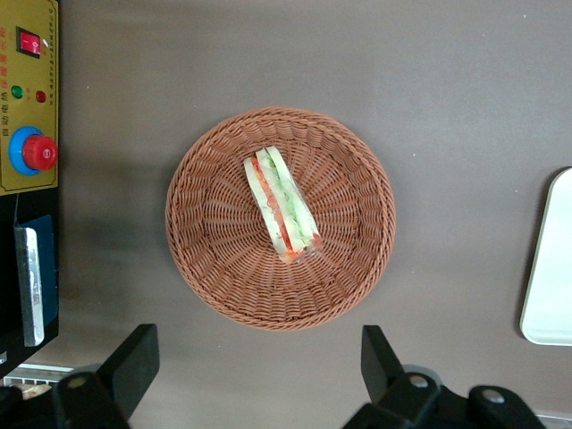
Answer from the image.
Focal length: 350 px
Along the camera's viewing axis, the sandwich at [281, 206] is 41 cm out.
Along the camera's viewing axis, the round reddish-brown basket at [206, 258] is 49 cm out.
Along the camera's viewing axis, the cream tray at [549, 277] is 50 cm out.
Along the camera's viewing axis, the yellow control box at [28, 98] is 40 cm out.
Along the camera's viewing axis, the point at [214, 170] is 46 cm out.
Along the camera's viewing axis, the point at [31, 322] is 43 cm out.
